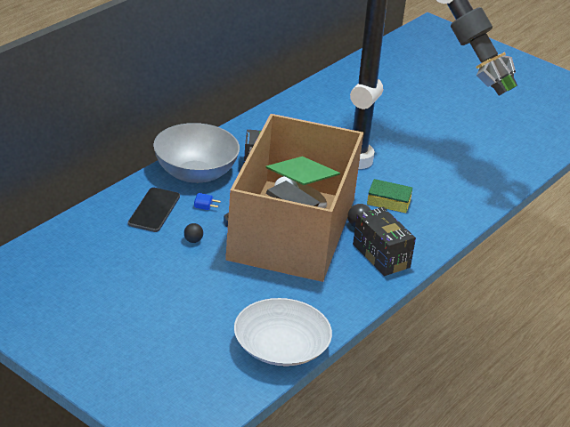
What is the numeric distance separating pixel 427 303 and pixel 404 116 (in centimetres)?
97.6

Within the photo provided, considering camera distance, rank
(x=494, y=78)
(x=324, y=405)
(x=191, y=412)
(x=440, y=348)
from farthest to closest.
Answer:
(x=440, y=348) > (x=324, y=405) > (x=494, y=78) > (x=191, y=412)

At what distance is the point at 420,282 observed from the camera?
7.979ft

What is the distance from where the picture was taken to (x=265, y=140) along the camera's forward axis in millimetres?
2559

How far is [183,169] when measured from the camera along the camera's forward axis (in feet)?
8.438

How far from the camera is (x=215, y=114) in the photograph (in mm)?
2955

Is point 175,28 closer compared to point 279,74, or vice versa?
point 175,28

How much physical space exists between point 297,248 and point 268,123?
12.30 inches

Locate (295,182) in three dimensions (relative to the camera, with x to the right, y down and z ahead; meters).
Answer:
(0.021, -0.062, 2.476)

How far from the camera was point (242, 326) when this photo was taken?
88.48 inches

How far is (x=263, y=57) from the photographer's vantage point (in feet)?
9.877

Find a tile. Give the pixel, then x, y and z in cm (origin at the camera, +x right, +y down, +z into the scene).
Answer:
(303, 170), at (3.7, -8.8, 251.1)

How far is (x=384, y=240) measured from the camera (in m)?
2.404

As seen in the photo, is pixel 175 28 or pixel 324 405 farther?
pixel 324 405

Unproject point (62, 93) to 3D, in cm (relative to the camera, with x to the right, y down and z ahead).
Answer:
(-45.1, -24.3, 249.0)

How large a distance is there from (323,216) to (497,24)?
3263 millimetres

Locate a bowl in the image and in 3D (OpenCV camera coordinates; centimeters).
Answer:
(282, 331), at (-0.4, 21.8, 227.3)

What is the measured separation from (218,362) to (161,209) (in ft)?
1.523

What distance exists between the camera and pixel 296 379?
217.8 centimetres
